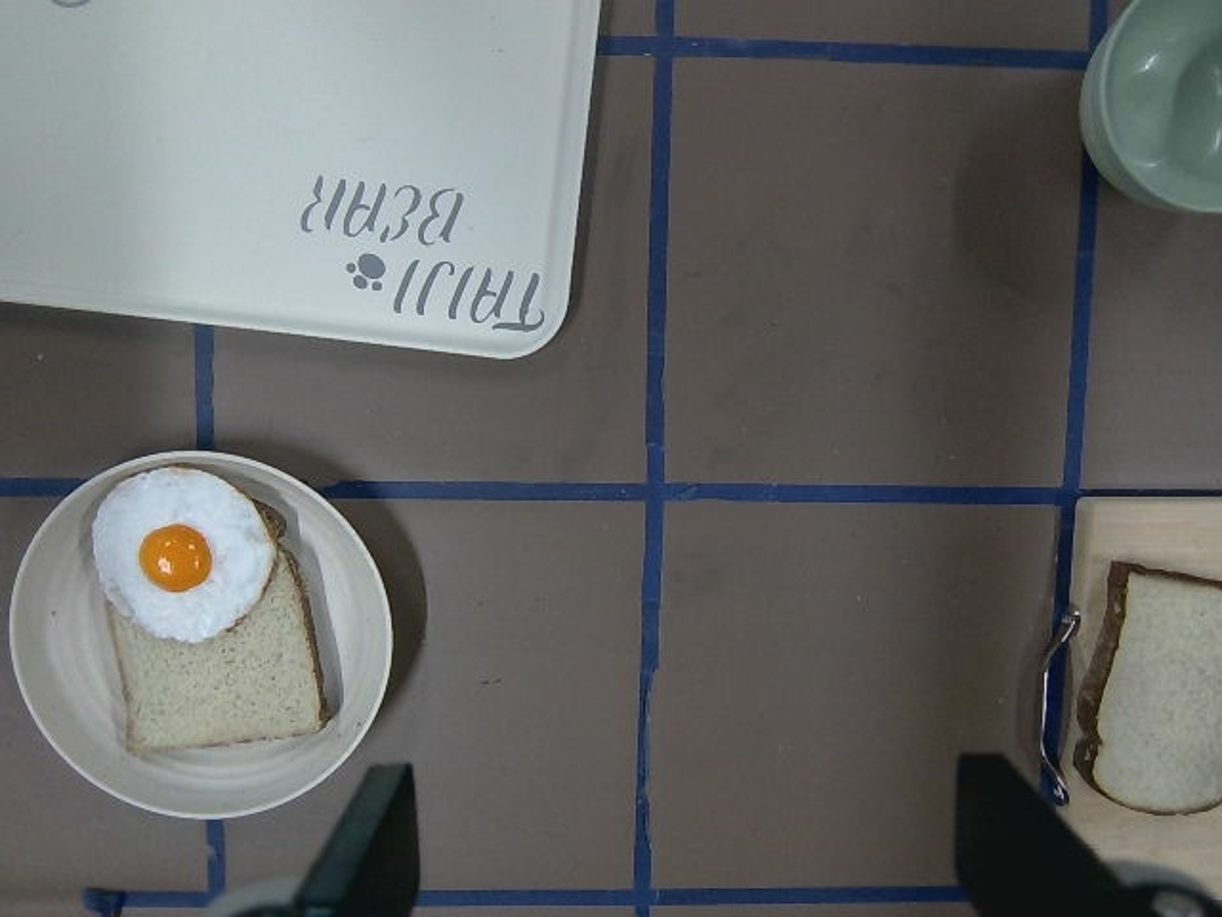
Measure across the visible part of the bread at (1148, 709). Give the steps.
Physical size ≈ 14.0 cm
Edges: (1148, 568), (1148, 810)
Apparent size = 810 - 568 = 242 px
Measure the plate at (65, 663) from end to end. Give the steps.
Physical size ≈ 19.8 cm
Edges: (65, 500), (334, 769)
Apparent size = √((334 - 65)² + (769 - 500)²) = 380 px
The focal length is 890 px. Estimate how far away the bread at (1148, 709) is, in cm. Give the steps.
Depth = focal length · physical size / apparent size = 890 · 14.0 / 242 = 51.5 cm
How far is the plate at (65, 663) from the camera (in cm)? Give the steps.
Depth = focal length · physical size / apparent size = 890 · 19.8 / 380 = 46.4 cm
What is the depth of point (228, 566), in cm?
46.4
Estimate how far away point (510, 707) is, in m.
0.505
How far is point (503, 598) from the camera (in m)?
0.499
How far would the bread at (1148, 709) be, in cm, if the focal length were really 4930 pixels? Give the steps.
Depth = focal length · physical size / apparent size = 4930 · 14.0 / 242 = 285.2 cm
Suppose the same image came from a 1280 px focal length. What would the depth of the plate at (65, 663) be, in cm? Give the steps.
Depth = focal length · physical size / apparent size = 1280 · 19.8 / 380 = 66.7 cm
